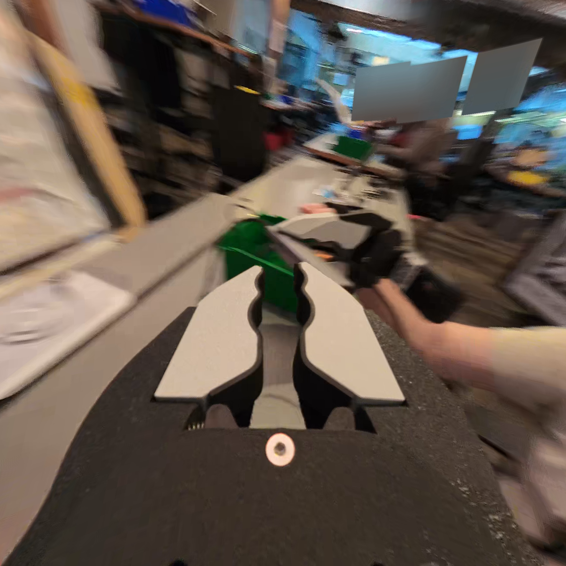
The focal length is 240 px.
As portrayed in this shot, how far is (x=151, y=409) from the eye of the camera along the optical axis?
60 millimetres

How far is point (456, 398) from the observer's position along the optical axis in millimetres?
549

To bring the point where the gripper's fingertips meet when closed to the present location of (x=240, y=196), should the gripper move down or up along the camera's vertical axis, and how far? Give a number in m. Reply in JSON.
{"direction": "up", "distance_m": 0.349}

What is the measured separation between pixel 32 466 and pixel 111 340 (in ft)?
0.53

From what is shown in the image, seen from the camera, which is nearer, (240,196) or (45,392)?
(45,392)

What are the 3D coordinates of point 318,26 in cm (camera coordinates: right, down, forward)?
(73.5, -533.9, 495.2)

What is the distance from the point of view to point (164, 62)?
2136 mm

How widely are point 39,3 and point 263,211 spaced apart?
8.483ft

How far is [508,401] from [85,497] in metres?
1.29

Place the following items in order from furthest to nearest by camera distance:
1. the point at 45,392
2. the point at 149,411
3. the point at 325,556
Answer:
the point at 45,392, the point at 149,411, the point at 325,556

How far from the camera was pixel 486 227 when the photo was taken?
3.74 m

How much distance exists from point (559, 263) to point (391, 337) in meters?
0.89

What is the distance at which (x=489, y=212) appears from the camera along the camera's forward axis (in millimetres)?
4090

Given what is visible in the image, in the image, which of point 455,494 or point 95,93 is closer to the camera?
point 455,494

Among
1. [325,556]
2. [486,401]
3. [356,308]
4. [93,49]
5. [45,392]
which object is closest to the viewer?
[325,556]

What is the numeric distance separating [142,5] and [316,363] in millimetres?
2707

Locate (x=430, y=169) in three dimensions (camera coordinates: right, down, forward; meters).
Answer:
(1.141, -0.878, 1.836)

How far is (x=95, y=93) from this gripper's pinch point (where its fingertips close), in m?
2.54

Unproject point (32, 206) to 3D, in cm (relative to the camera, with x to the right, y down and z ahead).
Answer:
(-27.9, -8.5, 26.4)

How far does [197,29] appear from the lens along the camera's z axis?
188.9cm

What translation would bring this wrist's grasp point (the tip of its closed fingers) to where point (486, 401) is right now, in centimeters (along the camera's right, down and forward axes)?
(91.1, 54.1, 91.9)

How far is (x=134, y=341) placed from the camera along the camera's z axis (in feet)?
1.25

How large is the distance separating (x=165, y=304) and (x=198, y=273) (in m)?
0.11

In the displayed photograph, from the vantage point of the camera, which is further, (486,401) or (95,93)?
(95,93)

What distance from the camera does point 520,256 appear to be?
728mm

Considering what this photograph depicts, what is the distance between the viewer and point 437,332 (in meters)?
0.41

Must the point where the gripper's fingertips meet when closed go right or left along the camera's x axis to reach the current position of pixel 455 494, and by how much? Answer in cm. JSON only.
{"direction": "right", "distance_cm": 3.3}
